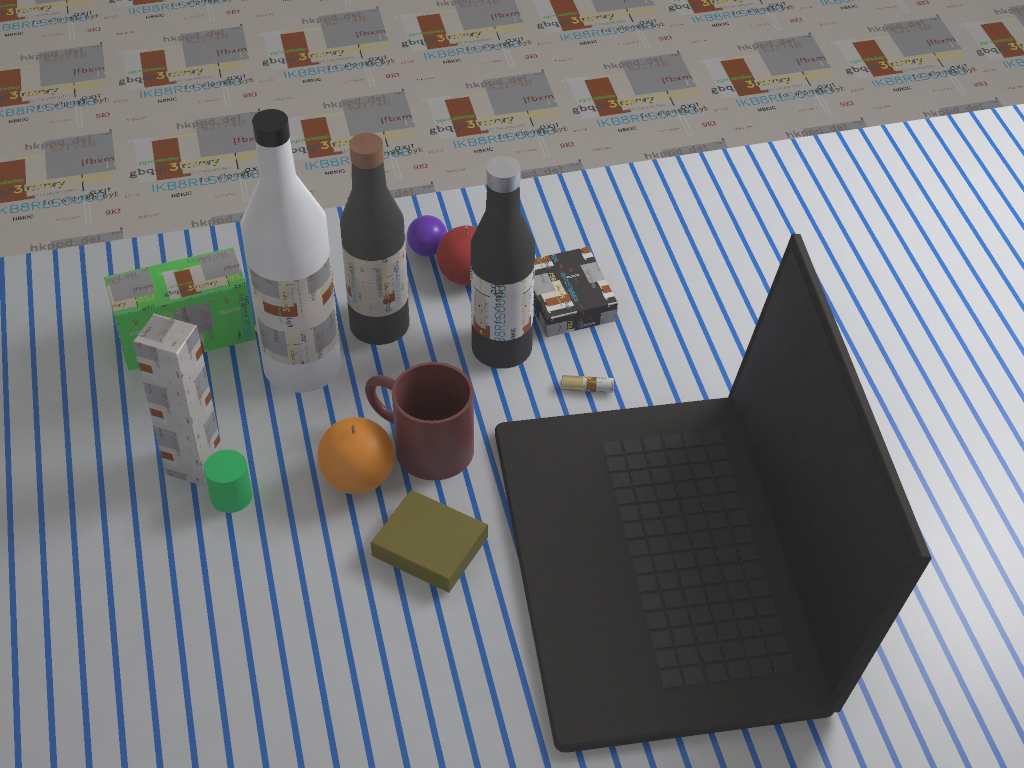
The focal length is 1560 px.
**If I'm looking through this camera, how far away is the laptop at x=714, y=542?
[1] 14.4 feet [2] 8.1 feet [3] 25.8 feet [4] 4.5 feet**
[4] 4.5 feet

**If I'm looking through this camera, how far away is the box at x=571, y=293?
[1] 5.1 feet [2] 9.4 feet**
[1] 5.1 feet

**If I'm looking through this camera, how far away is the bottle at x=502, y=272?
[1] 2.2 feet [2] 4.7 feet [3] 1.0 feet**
[2] 4.7 feet

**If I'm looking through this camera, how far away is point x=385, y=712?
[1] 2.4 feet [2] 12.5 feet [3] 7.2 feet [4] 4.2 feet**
[4] 4.2 feet

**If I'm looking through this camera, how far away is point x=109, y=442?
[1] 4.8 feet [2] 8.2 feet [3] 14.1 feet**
[1] 4.8 feet

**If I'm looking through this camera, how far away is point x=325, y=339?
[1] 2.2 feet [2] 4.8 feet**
[2] 4.8 feet

